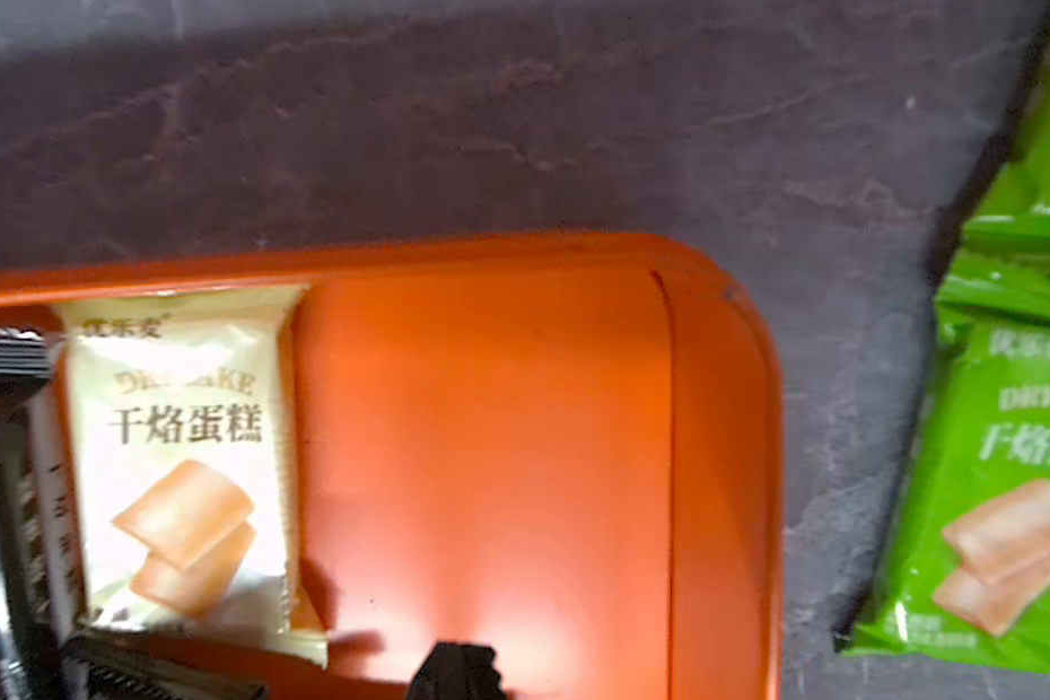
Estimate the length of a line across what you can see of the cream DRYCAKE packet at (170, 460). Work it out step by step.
Real size ~ 4.4 cm
Opposite edges: (76, 460), (294, 460)
Size in the image = 294 - 76 = 218 px
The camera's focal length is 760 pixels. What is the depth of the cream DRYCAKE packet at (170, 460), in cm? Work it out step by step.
Distance from the camera = focal length * real size / size in the image = 760 * 4.4 / 218 = 15.3 cm
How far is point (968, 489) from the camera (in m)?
0.155
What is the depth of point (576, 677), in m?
0.179
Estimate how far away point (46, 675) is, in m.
0.156
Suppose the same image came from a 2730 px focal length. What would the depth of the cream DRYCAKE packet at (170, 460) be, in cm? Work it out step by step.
Distance from the camera = focal length * real size / size in the image = 2730 * 4.4 / 218 = 55.1 cm
